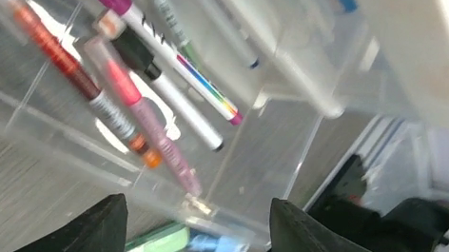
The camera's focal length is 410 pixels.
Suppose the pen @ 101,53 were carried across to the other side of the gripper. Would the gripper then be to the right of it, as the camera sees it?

no

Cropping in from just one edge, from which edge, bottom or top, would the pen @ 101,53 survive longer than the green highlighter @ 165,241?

bottom

